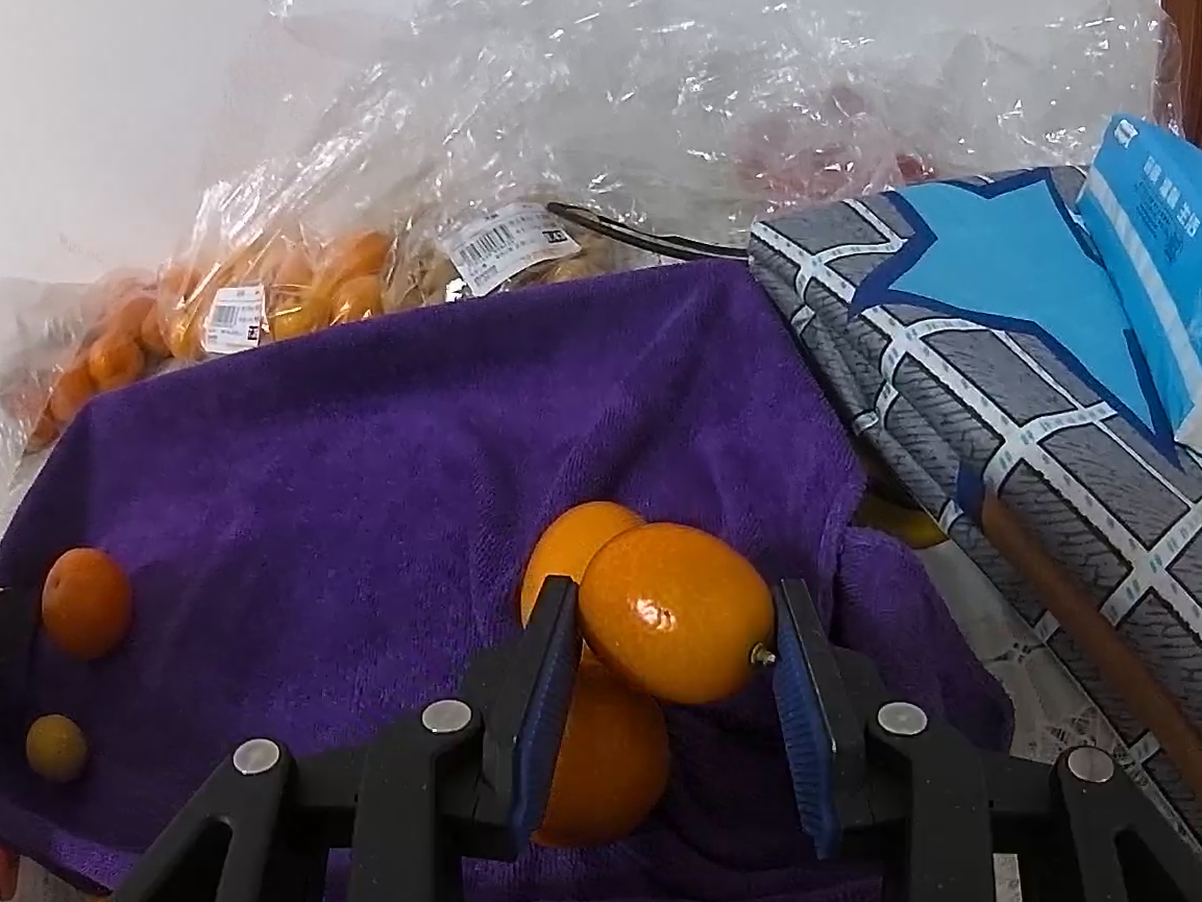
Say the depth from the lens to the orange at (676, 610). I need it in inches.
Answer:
4.2 in
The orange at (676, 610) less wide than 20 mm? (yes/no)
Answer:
no
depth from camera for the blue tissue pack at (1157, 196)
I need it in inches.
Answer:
6.8 in
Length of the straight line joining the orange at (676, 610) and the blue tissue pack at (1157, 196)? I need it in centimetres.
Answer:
22.0 cm
